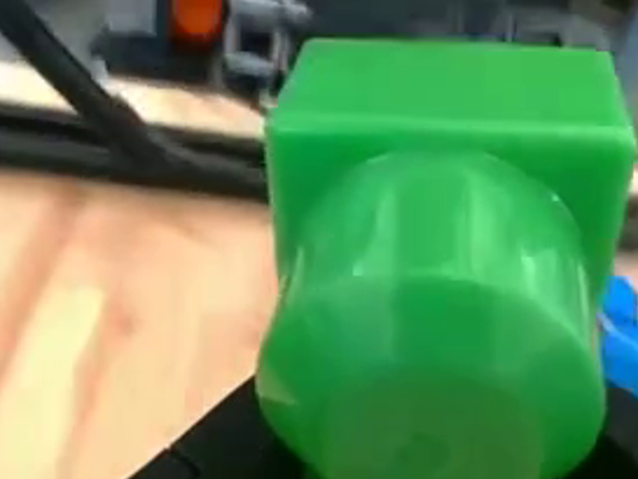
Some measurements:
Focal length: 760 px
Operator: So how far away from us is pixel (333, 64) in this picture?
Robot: Approximately 7.8 centimeters.
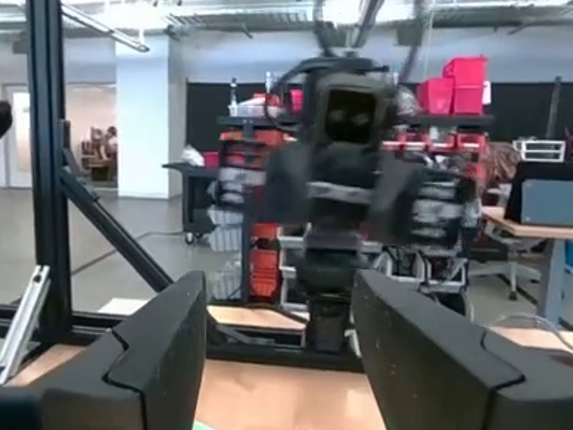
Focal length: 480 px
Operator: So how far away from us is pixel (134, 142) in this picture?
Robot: Approximately 511.8 centimeters.
